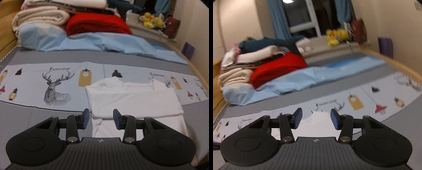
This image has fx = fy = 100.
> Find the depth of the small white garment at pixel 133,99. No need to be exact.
410 millimeters
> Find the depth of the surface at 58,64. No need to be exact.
528 millimeters
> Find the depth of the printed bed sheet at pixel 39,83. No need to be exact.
411 millimeters
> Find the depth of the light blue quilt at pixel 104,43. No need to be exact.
662 millimeters
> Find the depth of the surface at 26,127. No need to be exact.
262 millimeters
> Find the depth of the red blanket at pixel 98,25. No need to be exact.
621 millimeters
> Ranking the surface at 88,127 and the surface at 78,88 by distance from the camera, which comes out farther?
the surface at 78,88
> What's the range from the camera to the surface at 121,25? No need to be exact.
640 millimeters
